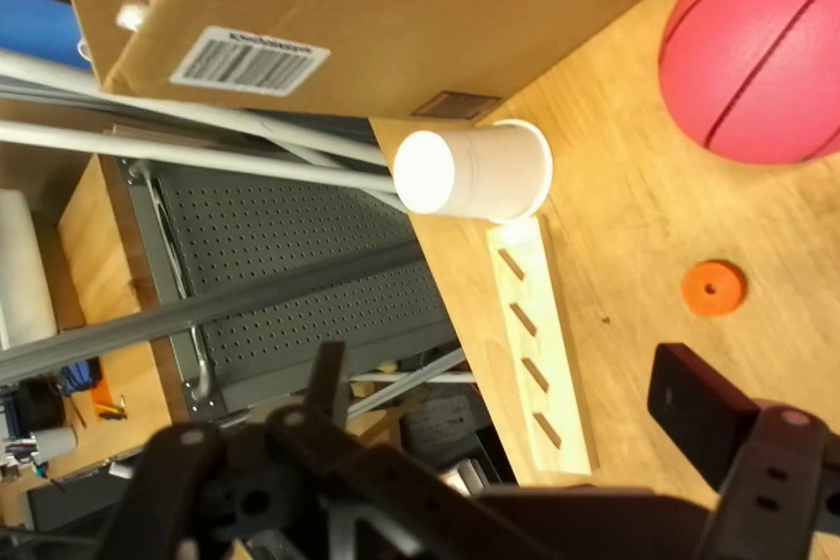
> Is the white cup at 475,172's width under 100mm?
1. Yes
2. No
1
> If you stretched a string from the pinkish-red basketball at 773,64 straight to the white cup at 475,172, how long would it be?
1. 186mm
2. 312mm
1
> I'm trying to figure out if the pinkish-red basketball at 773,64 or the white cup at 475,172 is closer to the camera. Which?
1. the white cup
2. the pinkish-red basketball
2
